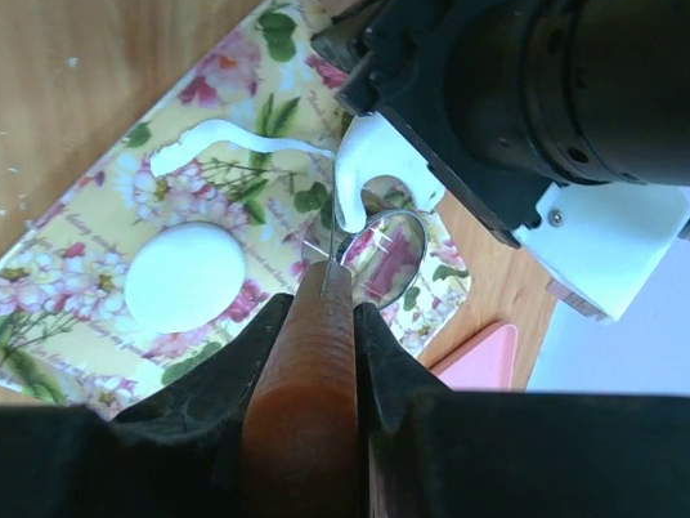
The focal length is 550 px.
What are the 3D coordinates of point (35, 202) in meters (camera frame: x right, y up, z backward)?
(-0.125, 0.023, -0.221)

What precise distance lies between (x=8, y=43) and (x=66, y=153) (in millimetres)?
45

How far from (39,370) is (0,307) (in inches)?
1.53

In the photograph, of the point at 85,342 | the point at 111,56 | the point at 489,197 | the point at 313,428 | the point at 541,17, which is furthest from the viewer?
the point at 85,342

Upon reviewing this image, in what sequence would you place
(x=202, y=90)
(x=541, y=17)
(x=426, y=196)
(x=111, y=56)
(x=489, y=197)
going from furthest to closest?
(x=426, y=196) → (x=202, y=90) → (x=111, y=56) → (x=489, y=197) → (x=541, y=17)

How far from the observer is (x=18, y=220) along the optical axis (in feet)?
0.724

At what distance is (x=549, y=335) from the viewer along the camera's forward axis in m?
0.651

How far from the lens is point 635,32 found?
11.1 cm

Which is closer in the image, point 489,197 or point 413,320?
point 489,197

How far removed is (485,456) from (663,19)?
10.5 cm

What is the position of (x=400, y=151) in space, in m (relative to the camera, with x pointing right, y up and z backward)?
(0.029, 0.056, -0.286)

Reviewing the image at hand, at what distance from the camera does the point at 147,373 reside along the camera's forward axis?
0.971ft

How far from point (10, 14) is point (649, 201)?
0.784 feet

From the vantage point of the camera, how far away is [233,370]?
0.319 ft

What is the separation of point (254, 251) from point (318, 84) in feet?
0.311

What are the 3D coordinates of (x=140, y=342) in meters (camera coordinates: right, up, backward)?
(-0.104, -0.042, -0.284)

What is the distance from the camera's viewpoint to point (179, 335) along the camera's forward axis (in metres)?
0.298

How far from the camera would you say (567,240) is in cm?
20.4

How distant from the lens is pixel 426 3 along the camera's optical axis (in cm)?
17.4

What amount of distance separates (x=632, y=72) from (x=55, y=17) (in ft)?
0.620

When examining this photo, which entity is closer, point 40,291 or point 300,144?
point 40,291

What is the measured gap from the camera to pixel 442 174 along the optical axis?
0.190 metres

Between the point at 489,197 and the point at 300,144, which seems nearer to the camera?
the point at 489,197
